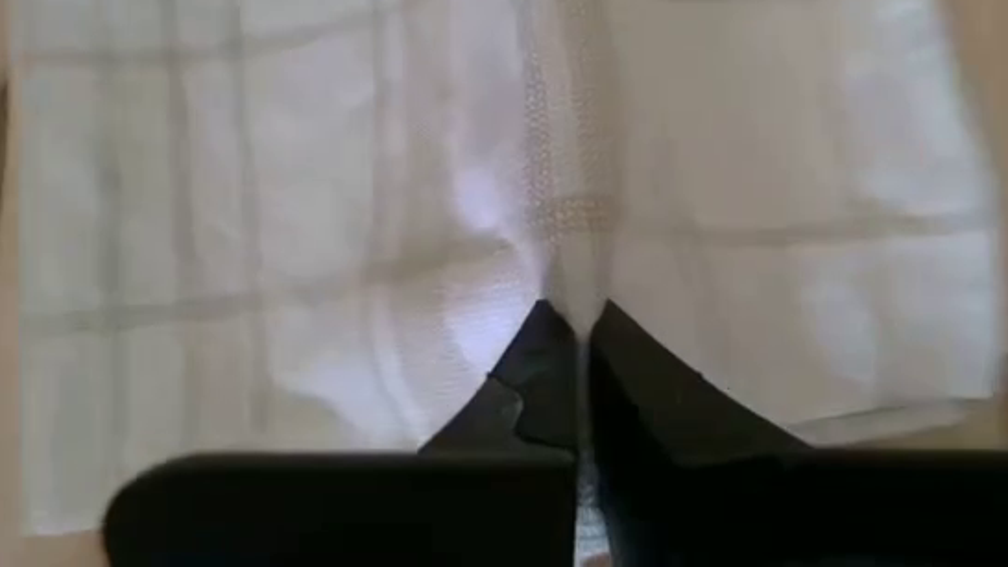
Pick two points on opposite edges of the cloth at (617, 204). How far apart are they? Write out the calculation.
Actual size ≈ 29.4 cm
Endpoints: (23, 217), (990, 196)
Size in the image = √((990 - 23)² + (217 - 196)²) = 967 px
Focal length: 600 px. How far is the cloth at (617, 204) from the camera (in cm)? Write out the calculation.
Distance = focal length · actual size / size in the image = 600 · 29.4 / 967 = 18.2 cm
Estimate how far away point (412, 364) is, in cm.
17.0
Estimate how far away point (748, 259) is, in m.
0.175
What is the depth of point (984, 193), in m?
0.182
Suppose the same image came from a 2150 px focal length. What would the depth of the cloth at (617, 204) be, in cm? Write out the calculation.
Distance = focal length · actual size / size in the image = 2150 · 29.4 / 967 = 65.4 cm
